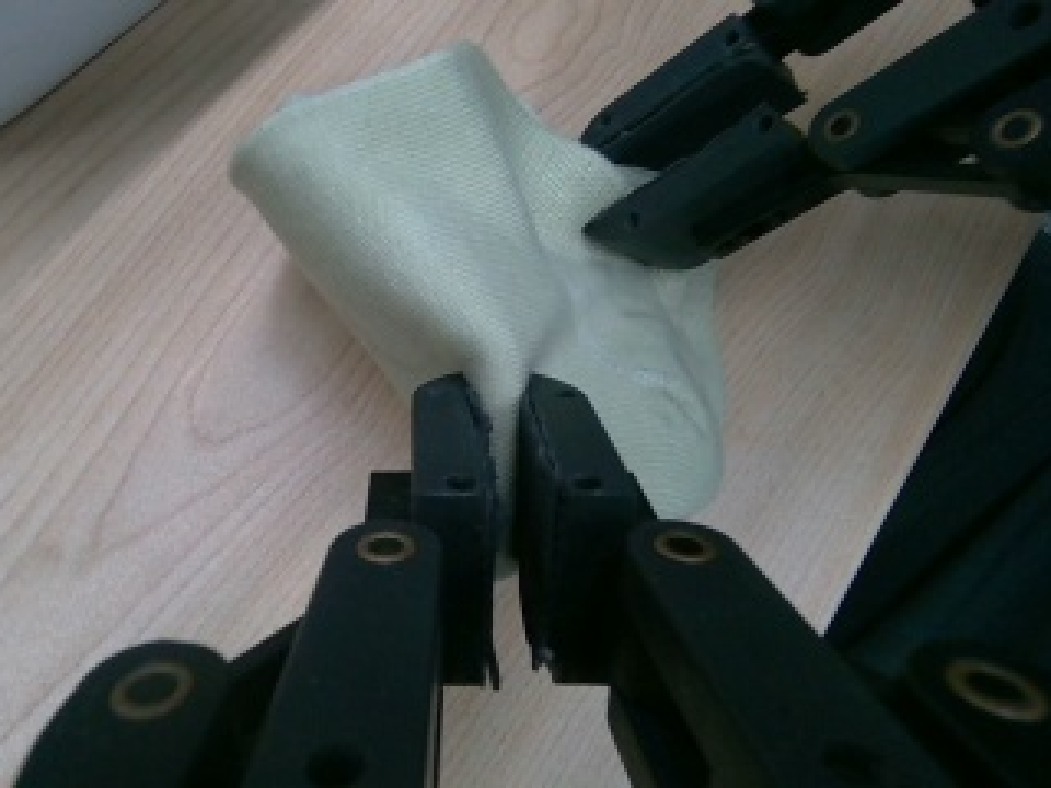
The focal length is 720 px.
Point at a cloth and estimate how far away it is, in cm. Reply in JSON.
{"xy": [428, 198], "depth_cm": 9.8}
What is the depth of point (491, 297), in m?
0.095
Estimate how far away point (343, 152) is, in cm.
9.4
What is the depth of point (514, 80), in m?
0.173
